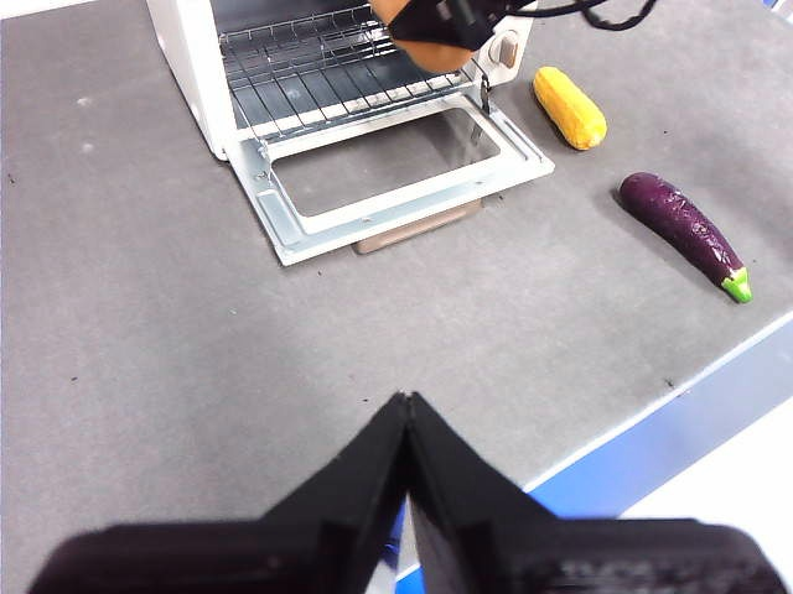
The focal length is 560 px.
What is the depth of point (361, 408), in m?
0.459
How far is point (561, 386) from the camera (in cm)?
48.4
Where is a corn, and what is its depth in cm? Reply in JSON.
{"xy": [574, 111], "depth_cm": 62.2}
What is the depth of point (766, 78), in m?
0.746
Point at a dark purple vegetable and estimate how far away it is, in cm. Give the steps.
Pixel: (651, 198)
Edge pixels: (626, 178), (747, 278)
Size in pixels = sqrt((747 - 626)^2 + (278 - 178)^2) = 157 px
True size ≈ 15.3 cm
Depth = focal length * true size / size in pixels = 560 * 15.3 / 157 = 54.6 cm
